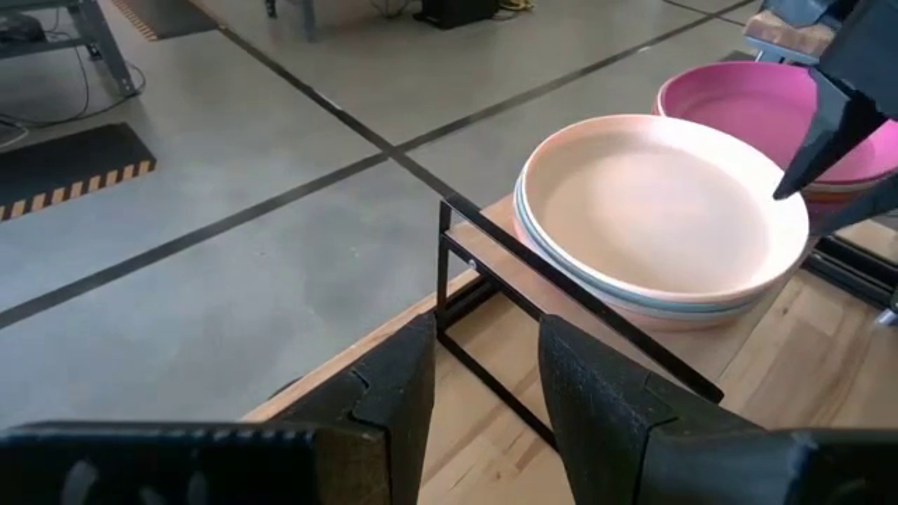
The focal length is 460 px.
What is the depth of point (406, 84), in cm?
280.0
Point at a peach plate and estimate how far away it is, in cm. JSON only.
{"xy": [650, 205], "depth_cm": 34.0}
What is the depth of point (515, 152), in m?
2.33
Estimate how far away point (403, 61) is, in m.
3.06
